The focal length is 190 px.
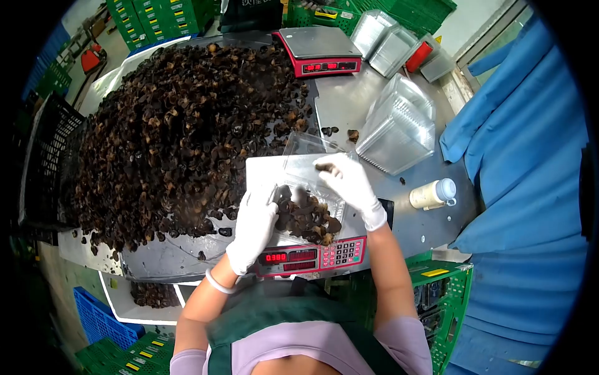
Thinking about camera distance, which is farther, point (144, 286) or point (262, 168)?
point (144, 286)

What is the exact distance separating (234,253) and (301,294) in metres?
0.192

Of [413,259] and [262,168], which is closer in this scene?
[262,168]

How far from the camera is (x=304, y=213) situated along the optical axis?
16.24 inches

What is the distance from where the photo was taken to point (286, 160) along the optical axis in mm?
480

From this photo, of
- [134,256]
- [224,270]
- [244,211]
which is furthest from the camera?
[134,256]

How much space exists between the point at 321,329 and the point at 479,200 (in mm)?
1119

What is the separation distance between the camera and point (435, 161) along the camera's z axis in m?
0.695

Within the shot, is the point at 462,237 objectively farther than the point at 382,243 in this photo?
Yes

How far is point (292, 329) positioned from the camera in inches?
8.28

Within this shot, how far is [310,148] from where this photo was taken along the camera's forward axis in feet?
1.955

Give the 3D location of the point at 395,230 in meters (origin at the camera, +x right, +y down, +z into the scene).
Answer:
(0.324, 0.131, 0.591)

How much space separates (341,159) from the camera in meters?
0.351

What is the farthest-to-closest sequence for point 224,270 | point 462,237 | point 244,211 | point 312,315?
1. point 462,237
2. point 244,211
3. point 224,270
4. point 312,315

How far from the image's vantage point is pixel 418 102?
1.650 feet

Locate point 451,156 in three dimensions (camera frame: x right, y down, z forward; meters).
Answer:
(0.712, -0.166, 0.692)

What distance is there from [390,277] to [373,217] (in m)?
0.136

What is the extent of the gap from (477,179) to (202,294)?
4.200 ft

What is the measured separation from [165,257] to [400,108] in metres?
0.862

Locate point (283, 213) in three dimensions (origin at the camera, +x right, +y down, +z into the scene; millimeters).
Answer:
(-37, 46, 417)

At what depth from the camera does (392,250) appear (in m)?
0.335

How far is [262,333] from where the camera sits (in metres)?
0.204

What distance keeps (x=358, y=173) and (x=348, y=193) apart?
4.2cm
